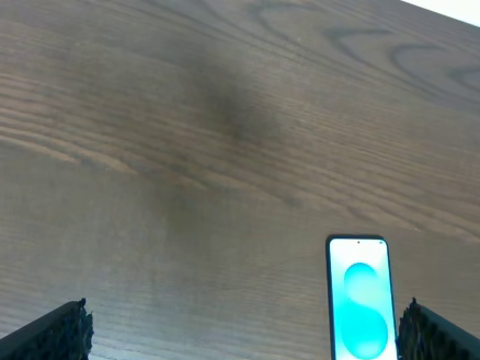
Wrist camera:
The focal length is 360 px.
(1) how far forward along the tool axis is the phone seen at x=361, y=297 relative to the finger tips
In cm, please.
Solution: Approx. 23.1 centimetres
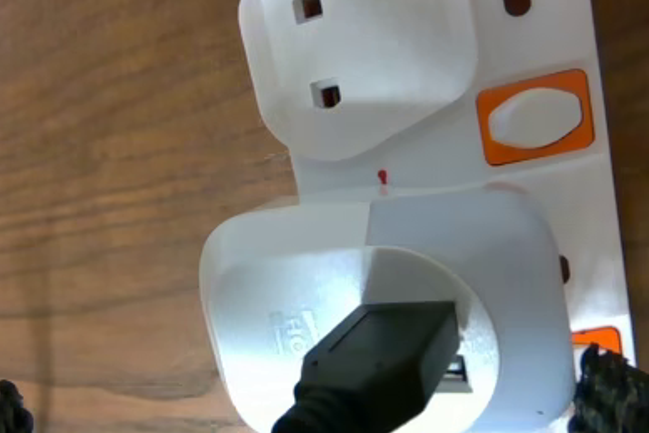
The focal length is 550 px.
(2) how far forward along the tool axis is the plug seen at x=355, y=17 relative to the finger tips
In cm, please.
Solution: Approx. 4.5 centimetres
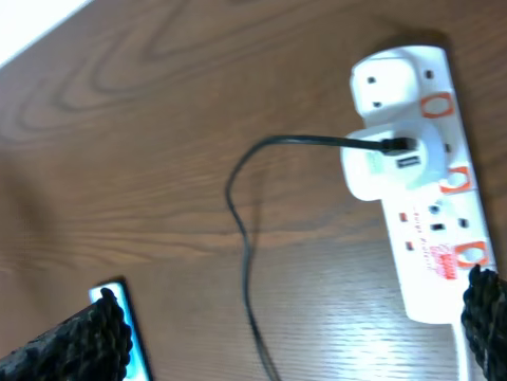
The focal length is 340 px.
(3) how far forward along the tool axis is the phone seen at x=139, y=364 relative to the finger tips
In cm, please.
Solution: Approx. 23.6 centimetres
